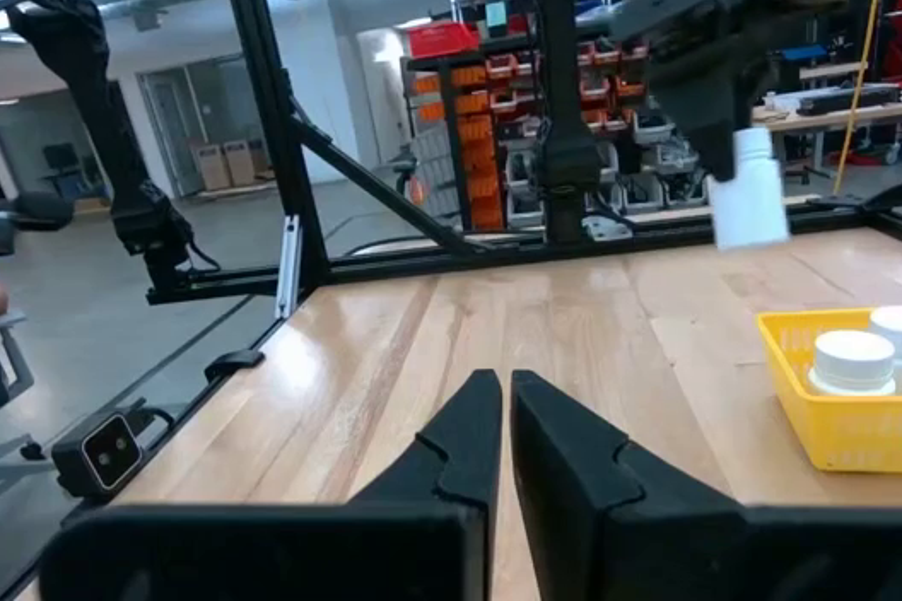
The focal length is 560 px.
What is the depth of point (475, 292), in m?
0.686
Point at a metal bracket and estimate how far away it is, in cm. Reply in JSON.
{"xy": [294, 236], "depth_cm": 75.8}
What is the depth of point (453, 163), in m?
2.663
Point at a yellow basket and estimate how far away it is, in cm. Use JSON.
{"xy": [872, 432], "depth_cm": 30.0}
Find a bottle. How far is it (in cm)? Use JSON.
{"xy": [851, 364], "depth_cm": 30.1}
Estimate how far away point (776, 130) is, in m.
2.080
